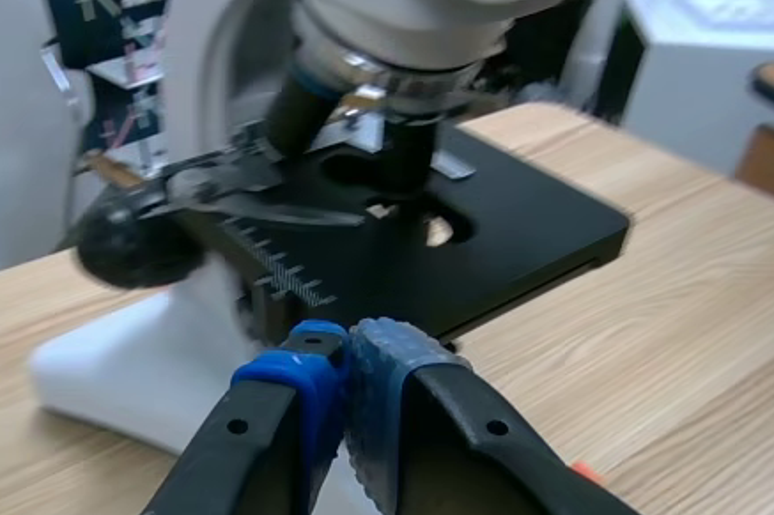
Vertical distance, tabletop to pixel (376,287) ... 18.4 centimeters.
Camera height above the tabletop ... 32.3 centimeters.
